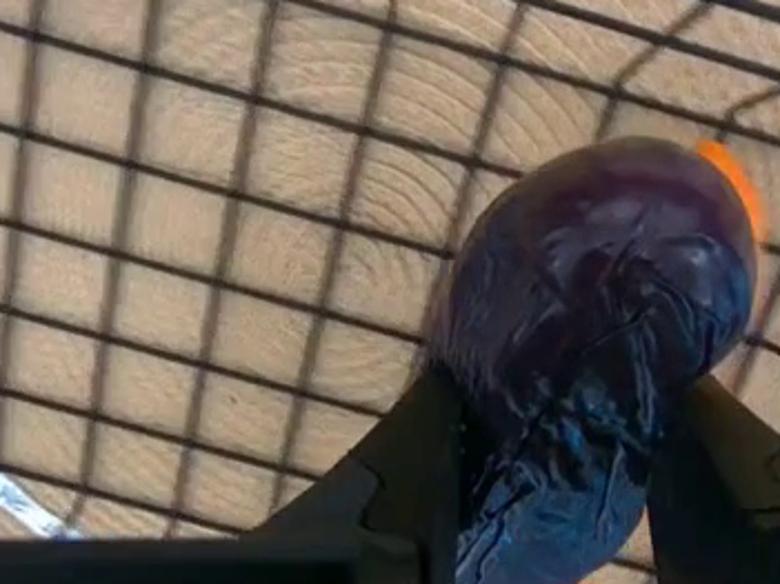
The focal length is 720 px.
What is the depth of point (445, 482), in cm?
7.9
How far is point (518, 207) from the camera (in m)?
0.093
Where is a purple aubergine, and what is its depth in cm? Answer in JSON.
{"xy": [594, 298], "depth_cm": 8.6}
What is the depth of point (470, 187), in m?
0.184
